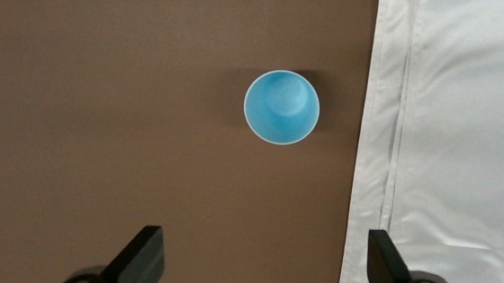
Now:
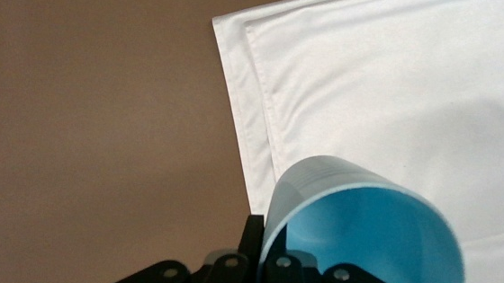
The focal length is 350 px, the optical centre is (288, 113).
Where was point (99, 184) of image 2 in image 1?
[199, 94]
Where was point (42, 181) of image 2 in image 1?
[136, 74]
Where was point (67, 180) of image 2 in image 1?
[165, 80]
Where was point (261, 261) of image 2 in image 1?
on the gripper
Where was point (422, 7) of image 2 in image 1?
out of view
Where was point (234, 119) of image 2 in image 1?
[370, 64]
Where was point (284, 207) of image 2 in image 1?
moved
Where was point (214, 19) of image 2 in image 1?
out of view
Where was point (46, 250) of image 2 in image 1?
[125, 147]
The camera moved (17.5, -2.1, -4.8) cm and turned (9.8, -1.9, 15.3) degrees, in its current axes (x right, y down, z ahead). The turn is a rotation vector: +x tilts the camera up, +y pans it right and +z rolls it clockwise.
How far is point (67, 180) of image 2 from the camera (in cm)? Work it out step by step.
In image 1: (165, 80)
Lens distortion: small
Without the rotation = (165, 80) rotated by (-9.8, 1.9, -15.3) degrees = (181, 171)
Disparity in x = 181 - 67 = 114 px
Pixels from centre = 181 - 288 = -107 px
Depth = (focal length * move right - pixels from centre * move ahead) / disparity = (350 * 17.5 - (-107) * (-4.8)) / 114 = (6125 - 513.6) / 114 = 5611.4 / 114 = 49.2 cm
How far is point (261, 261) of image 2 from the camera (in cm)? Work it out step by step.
In image 1: it moves with the camera, so can't triangulate
Depth ≈ 12.4 cm
